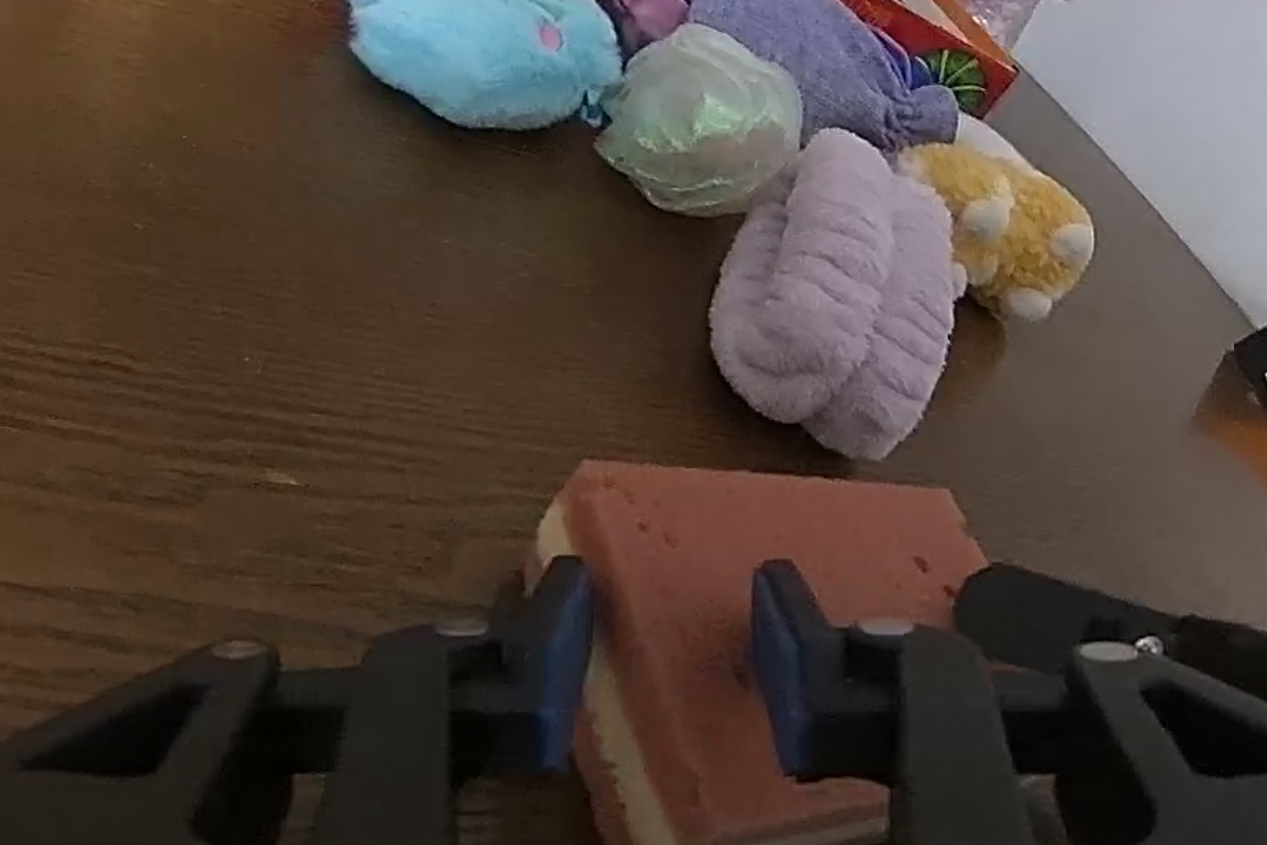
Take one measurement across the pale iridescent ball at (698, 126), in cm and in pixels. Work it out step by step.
True size ≈ 5.4 cm
Opposite edges: (641, 191), (761, 57)
Size in the image = √((761 − 641)² + (191 − 57)²) = 180 px
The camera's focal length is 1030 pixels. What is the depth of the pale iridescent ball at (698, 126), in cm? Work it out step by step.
Distance from the camera = focal length × true size / size in the image = 1030 × 5.4 / 180 = 30.9 cm
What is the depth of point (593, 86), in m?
0.302
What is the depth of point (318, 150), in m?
0.249
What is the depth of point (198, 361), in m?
0.181
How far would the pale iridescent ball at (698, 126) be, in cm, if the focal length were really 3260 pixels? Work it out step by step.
Distance from the camera = focal length × true size / size in the image = 3260 × 5.4 / 180 = 97.8 cm
